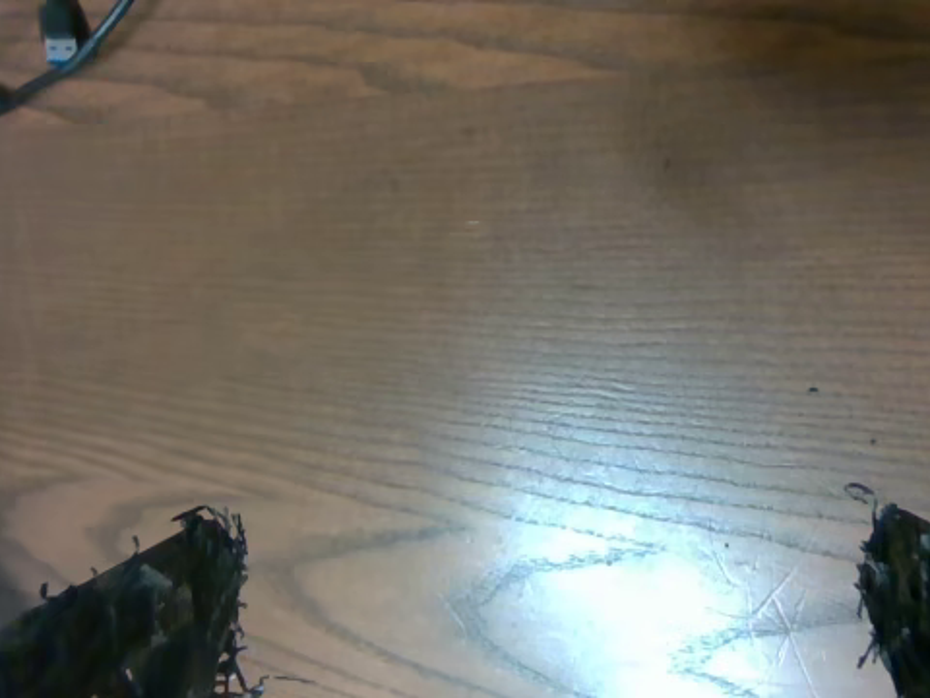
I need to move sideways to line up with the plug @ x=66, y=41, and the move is 219 millimeters left.
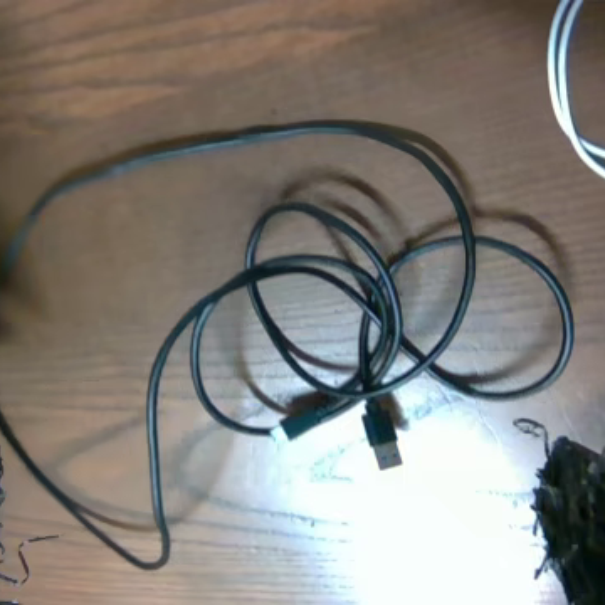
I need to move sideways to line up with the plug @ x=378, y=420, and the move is 64 millimeters right.
